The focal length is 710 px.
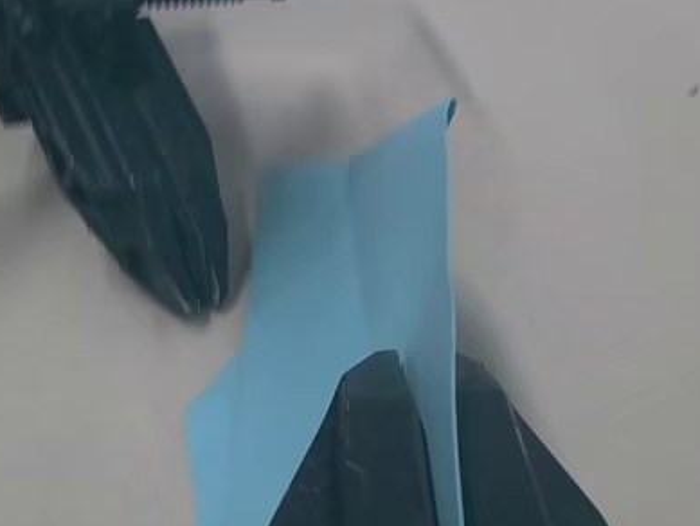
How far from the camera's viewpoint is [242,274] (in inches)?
6.44

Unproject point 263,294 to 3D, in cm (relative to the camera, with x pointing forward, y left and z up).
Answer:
(16.0, 2.0, -0.7)

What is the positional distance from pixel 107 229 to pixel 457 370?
0.308 ft

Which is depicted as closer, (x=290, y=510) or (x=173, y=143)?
(x=290, y=510)

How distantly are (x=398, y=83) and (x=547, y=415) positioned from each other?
11.7 centimetres

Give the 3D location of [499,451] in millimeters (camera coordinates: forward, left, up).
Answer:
(69, -15, -19)

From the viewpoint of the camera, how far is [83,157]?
0.478 ft

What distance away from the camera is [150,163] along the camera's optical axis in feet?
0.491

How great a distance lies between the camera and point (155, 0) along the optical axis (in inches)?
6.34

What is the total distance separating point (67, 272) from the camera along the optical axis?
171mm

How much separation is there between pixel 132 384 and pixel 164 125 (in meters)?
0.057

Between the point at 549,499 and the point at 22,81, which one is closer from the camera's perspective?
the point at 549,499

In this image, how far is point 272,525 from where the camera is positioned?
65mm

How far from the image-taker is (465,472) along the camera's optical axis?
0.218 feet

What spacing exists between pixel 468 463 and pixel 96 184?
10.6 centimetres

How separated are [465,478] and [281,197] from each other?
0.402ft

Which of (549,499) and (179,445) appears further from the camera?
(179,445)

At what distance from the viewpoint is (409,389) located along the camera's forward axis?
0.264ft

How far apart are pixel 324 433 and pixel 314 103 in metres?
0.151

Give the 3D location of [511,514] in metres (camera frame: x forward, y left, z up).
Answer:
(0.063, -0.015, -0.023)

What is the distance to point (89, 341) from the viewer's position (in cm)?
15.9
